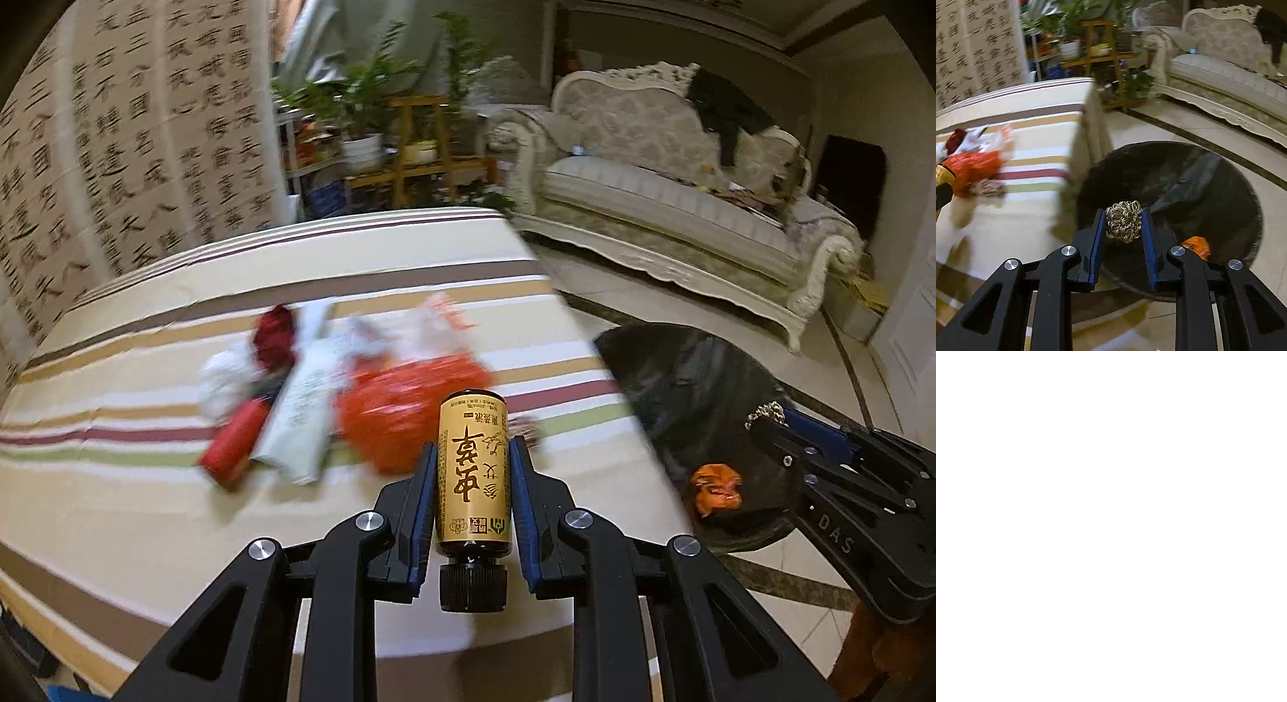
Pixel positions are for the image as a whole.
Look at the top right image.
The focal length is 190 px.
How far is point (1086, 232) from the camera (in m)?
0.096
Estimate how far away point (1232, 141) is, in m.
1.265
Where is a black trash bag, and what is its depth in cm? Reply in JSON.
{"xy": [1200, 185], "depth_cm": 31.4}
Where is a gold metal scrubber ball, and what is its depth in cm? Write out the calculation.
Location: (1124, 221)
Edge pixels: (1123, 201), (1123, 242)
Span in the image = 242 − 201 = 41 px
Actual span ≈ 2.7 cm
Depth = focal length × actual span ÷ span in the image = 190 × 2.7 ÷ 41 = 12.5 cm
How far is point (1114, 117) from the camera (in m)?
1.475
